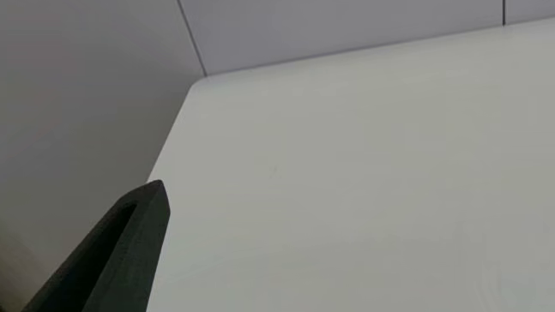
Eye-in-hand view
> How far back from the lens is pixel (308, 112)?
Close to 631 millimetres.
> In this image, which is closer: pixel (437, 73) or pixel (23, 157)?
That would be pixel (437, 73).
> Pixel (138, 247) is how far from the camera?
105 millimetres, roughly.
> Tell me the distance from the viewpoint to pixel (361, 300).
Its depth is about 387 millimetres.
